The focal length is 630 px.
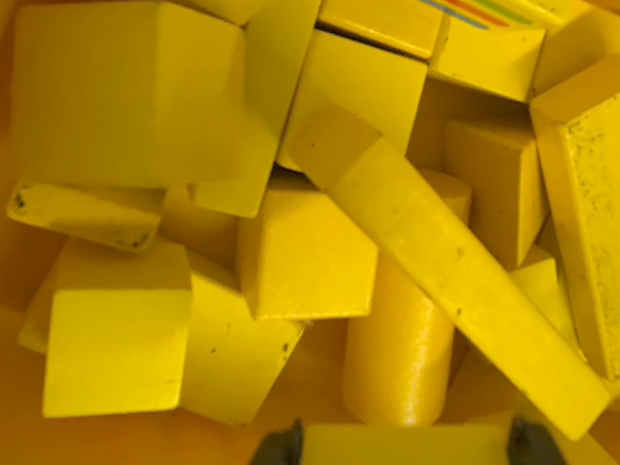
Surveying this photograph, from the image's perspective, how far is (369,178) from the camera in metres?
0.120

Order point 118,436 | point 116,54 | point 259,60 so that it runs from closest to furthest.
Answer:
1. point 116,54
2. point 259,60
3. point 118,436

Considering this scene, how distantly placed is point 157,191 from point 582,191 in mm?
101

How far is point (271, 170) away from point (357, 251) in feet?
0.089

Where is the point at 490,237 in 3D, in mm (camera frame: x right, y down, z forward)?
(49, 0, 167)

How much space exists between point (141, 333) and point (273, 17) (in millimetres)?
66

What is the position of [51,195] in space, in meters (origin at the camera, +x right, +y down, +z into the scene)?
(-0.051, -0.008, 0.134)

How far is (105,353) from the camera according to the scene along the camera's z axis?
13.8 centimetres

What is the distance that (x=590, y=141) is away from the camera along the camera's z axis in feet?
0.478

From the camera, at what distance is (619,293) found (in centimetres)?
17.5

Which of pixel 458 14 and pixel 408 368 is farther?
pixel 408 368

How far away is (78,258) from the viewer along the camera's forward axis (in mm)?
141

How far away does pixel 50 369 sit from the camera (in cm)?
13.6

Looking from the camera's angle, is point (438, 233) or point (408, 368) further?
point (408, 368)

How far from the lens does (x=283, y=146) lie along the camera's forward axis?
0.142 m

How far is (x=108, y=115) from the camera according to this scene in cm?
11.1

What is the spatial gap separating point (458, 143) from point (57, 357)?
0.108 meters

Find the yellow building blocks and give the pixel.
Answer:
(124,90)
